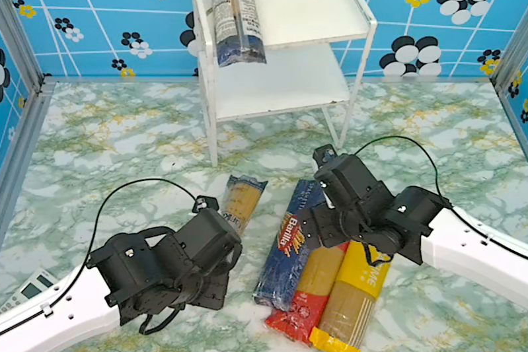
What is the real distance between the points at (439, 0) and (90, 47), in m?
0.826
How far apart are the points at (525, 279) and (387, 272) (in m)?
0.445
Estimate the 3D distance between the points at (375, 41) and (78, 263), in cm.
68.6
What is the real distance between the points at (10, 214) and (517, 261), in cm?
90.5
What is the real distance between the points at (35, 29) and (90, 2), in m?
0.165
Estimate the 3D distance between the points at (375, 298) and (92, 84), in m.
0.820
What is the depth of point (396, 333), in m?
0.843
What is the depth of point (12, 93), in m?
1.185
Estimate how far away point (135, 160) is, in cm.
107.6
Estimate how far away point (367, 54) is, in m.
0.871
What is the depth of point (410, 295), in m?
0.884
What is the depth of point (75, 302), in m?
0.475
